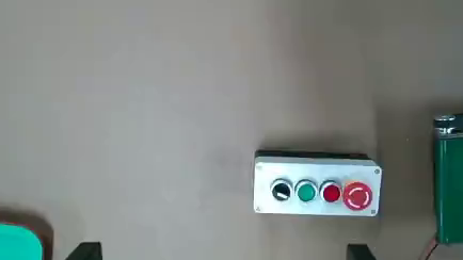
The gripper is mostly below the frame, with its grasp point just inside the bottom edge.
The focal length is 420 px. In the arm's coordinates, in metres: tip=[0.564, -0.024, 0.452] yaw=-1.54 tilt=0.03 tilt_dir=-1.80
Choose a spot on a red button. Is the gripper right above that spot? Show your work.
Red button: at (357, 195)
Spot straight below the gripper: (240, 109)
Gap right in the picture ≈ 0.153 m
Gap up in the picture ≈ -0.103 m
Picture right, in the arm's axes = (cos(yaw), sin(yaw)) = (cos(-1.54), sin(-1.54)) = (0.031, -1.000)
Picture up, in the arm's axes = (-sin(yaw), cos(yaw)) = (1.000, 0.031)
Move = gap right · picture right + gap up · picture up = 0.153 · (0.031, -1.000) + (-0.103) · (1.000, 0.031) = (-0.098, -0.156) m
Goal = tip + move = (0.564, -0.024) + (-0.098, -0.156) = (0.466, -0.180) m
Distance to move = √((-0.098)² + (-0.156)²) = 0.184 m
Lined up (within 0.02 m)? 0.184 ≥ 0.02, so no
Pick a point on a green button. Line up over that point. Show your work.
Green button: at (305, 188)
Spot straight below the gripper: (240, 109)
Gap right in the picture ≈ 0.086 m
Gap up in the picture ≈ -0.096 m
Picture right, in the arm's axes = (cos(yaw), sin(yaw)) = (cos(-1.54), sin(-1.54)) = (0.031, -1.000)
Picture up, in the arm's axes = (-sin(yaw), cos(yaw)) = (1.000, 0.031)
Move = gap right · picture right + gap up · picture up = 0.086 · (0.031, -1.000) + (-0.096) · (1.000, 0.031) = (-0.093, -0.089) m
Goal = tip + move = (0.564, -0.024) + (-0.093, -0.089) = (0.471, -0.113) m
Distance to move = √((-0.093)² + (-0.089)²) = 0.129 m
Lined up to begin with (within 0.02 m)? 0.129 ≥ 0.02, so no
